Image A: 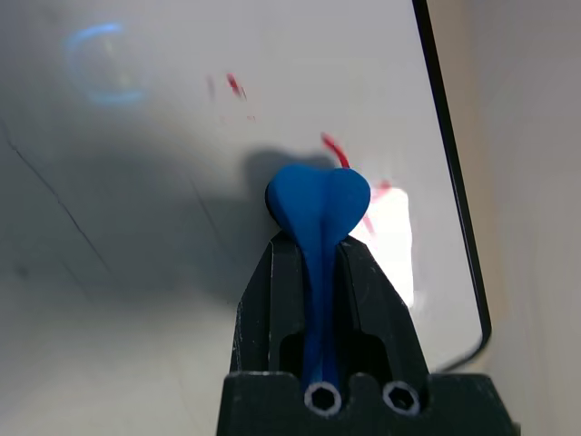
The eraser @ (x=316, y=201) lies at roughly 0.11 meters from the camera.
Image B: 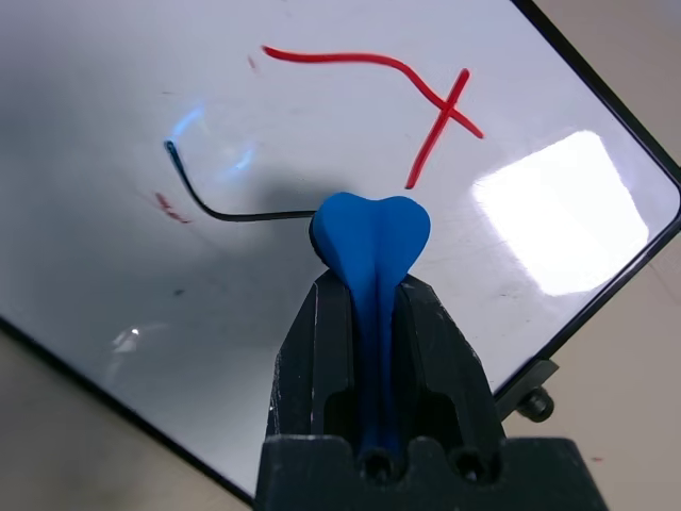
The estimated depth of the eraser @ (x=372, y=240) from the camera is 0.11 meters.
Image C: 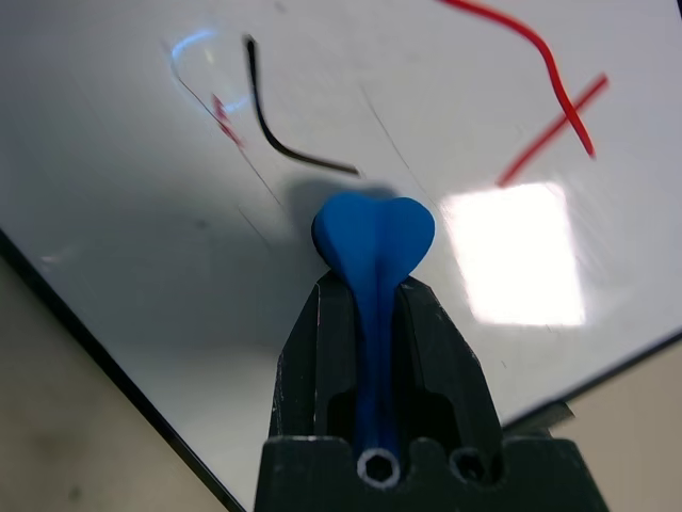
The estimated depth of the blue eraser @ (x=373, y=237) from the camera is 0.11 meters.
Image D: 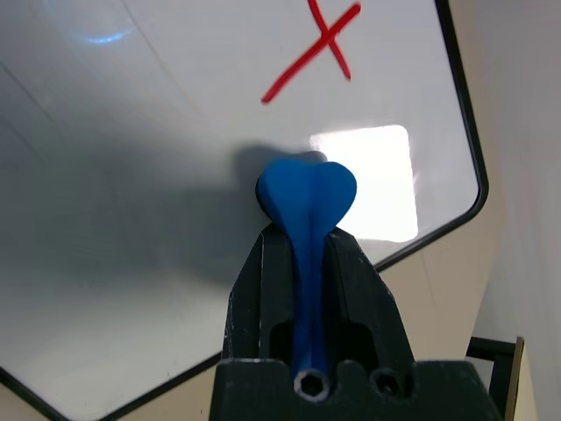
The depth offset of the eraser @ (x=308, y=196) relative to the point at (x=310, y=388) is 0.05 meters.
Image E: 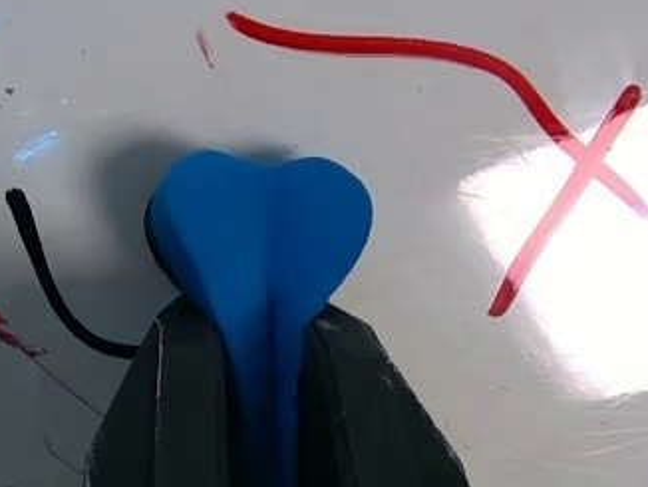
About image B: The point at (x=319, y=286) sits 0.11 meters from the camera.
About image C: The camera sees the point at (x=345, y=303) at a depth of 0.10 meters.
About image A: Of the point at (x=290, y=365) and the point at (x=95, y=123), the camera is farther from the point at (x=95, y=123).
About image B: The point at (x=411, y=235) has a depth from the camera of 0.11 meters.
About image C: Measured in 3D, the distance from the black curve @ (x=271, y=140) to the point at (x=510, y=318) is 0.10 meters.
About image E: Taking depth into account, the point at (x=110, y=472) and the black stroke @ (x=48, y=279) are 0.05 meters apart.
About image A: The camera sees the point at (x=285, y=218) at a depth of 0.11 meters.
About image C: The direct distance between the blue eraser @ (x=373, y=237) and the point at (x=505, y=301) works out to 0.06 meters.
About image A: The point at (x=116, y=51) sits 0.11 meters from the camera.
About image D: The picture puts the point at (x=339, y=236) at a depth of 0.11 meters.
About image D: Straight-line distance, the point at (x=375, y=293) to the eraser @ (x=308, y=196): 0.04 meters.
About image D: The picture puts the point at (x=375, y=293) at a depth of 0.09 meters.
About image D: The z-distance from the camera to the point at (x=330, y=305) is 0.09 meters.
